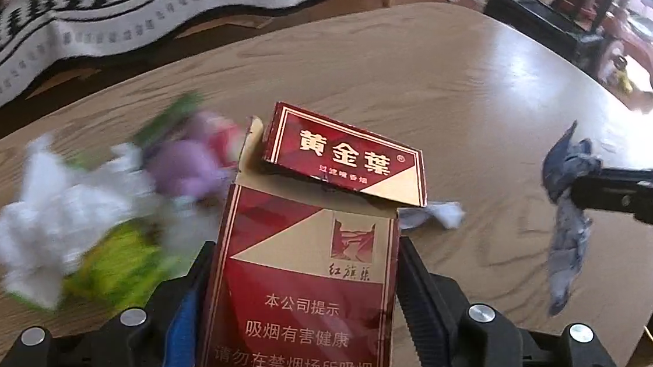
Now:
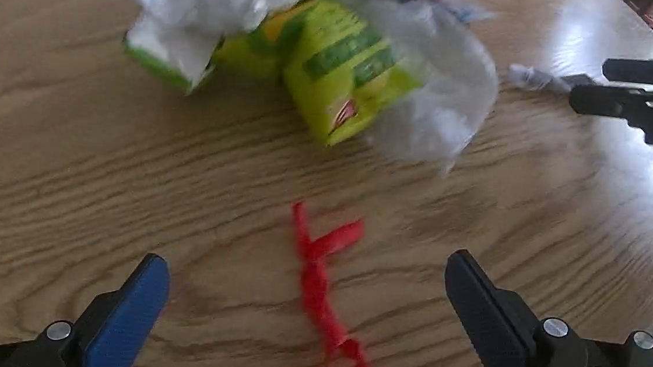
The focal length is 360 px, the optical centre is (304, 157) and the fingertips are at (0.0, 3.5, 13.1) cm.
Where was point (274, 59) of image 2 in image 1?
[89, 292]
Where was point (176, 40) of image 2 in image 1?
[35, 279]
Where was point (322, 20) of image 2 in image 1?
[110, 261]
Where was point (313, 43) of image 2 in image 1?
[104, 284]
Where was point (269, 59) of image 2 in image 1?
[87, 292]
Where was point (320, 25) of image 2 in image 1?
[107, 268]
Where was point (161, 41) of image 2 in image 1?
[27, 282]
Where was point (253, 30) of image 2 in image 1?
[73, 272]
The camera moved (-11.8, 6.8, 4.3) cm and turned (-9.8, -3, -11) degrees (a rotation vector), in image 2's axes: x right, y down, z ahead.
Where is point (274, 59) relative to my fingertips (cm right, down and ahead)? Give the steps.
Match in image 1: (89, 292)
Lens distortion: too large to triangulate
Depth ≈ 15.5 cm
Right of the camera ≈ -1.3 cm
Down from the camera ≈ -4.4 cm
Offset = (right, down, depth) − fingertips = (-1.3, -4.4, 15.5) − (0.0, 3.5, 13.1) = (-1.3, -7.9, 2.4) cm
Between the fingers? no
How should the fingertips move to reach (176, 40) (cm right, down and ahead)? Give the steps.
Match in image 1: (35, 279)
Lens distortion: too large to triangulate
Depth ≈ 14.8 cm
Right of the camera ≈ -5.7 cm
Down from the camera ≈ -5.2 cm
Offset = (right, down, depth) − fingertips = (-5.7, -5.2, 14.8) − (0.0, 3.5, 13.1) = (-5.7, -8.7, 1.7) cm
Between the fingers? no
